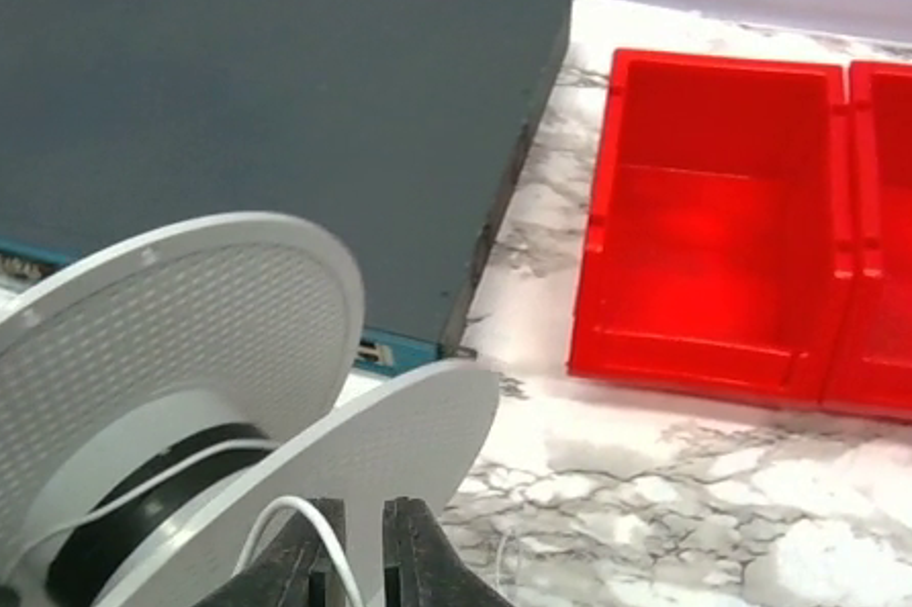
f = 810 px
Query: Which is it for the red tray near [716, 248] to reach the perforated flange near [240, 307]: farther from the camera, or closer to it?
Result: Closer
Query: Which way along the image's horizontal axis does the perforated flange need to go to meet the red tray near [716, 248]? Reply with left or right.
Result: Right
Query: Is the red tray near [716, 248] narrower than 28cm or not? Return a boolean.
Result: True
